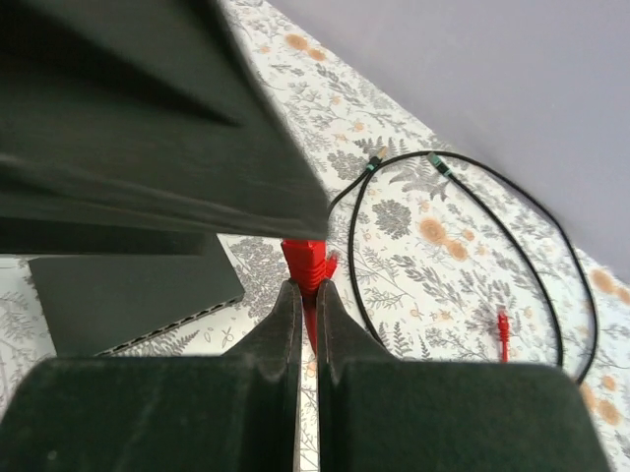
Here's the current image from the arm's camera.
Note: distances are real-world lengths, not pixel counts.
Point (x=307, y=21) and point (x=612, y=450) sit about 750 millimetres from each other.
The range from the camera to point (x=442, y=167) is 583 millimetres.
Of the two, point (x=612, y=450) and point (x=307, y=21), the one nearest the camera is point (x=612, y=450).
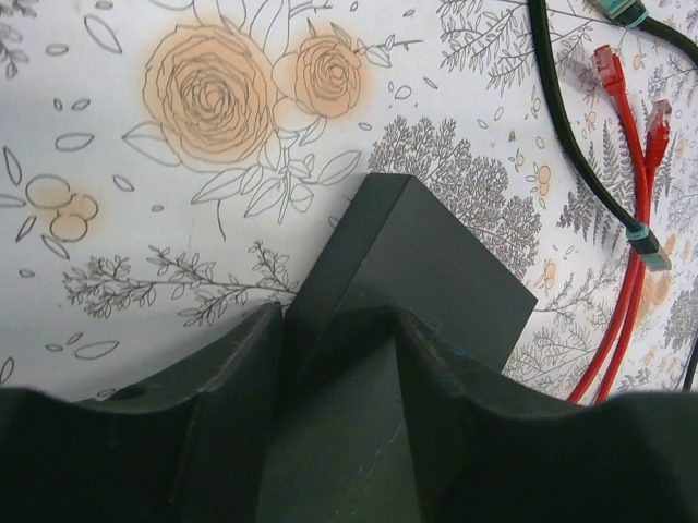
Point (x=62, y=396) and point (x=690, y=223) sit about 468 millimetres from each other.
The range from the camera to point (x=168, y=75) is 117 millimetres.
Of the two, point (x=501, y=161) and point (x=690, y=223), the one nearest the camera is point (x=501, y=161).
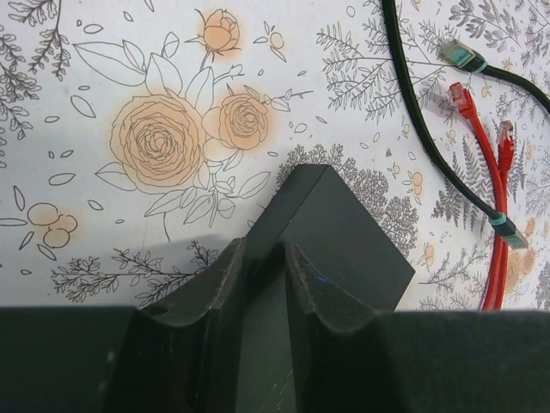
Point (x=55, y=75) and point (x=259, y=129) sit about 86 millimetres from each other.
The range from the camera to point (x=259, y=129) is 165 millimetres.
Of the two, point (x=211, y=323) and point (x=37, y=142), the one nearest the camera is point (x=211, y=323).
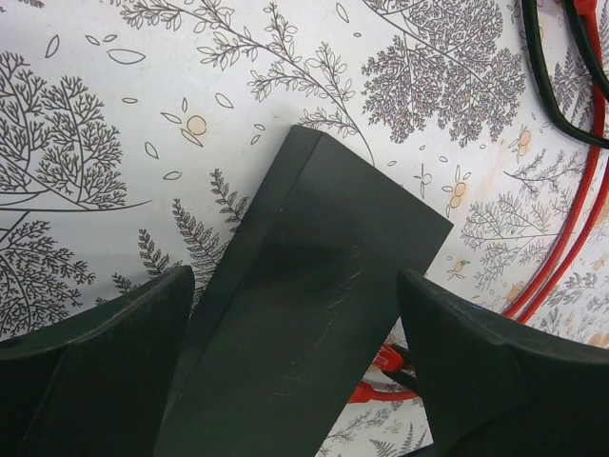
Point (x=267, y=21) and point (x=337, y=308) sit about 126 millimetres from each other.
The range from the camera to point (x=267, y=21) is 141 millimetres.
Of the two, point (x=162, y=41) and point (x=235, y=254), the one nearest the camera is point (x=162, y=41).
